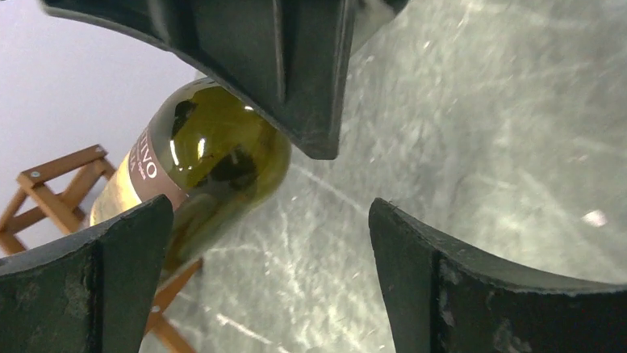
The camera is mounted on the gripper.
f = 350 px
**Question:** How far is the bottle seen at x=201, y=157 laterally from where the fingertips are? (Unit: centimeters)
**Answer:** Left: 3.1 cm

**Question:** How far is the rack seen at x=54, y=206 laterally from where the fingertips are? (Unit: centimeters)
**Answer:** Left: 25.9 cm

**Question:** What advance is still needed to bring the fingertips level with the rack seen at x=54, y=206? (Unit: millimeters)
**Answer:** 129 mm

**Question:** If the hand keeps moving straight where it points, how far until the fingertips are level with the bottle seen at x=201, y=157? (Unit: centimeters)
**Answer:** 2.0 cm

